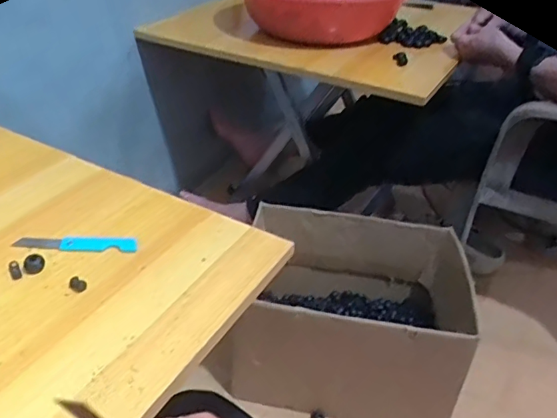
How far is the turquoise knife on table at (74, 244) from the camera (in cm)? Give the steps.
Edges: (14, 242), (138, 245)
Real size ≈ 11.9 cm
Size in the image = √((138 - 14)² + (245 - 242)²) = 124 px
Focal length ≈ 530 px
Depth = focal length · real size / size in the image = 530 · 11.9 / 124 = 50.9 cm
